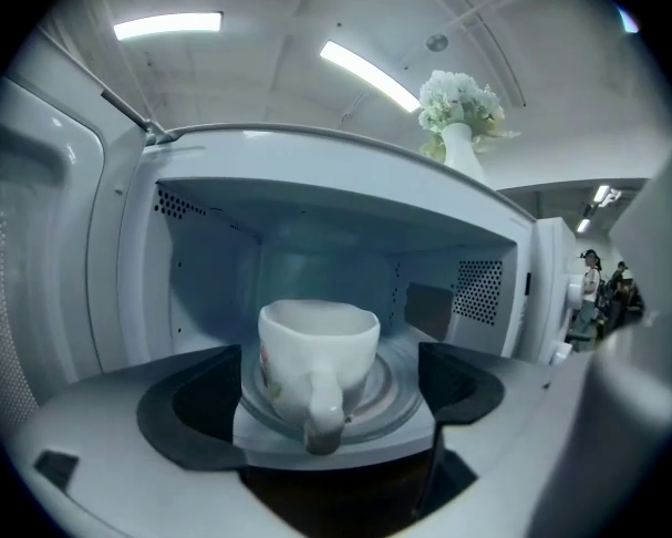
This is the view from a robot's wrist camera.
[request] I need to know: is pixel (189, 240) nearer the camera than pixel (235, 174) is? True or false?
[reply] False.
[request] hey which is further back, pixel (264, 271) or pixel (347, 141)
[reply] pixel (264, 271)
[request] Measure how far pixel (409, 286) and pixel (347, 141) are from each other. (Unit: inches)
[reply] 10.7
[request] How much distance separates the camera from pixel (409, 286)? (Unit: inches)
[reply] 11.6
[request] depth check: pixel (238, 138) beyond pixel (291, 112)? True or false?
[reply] False.
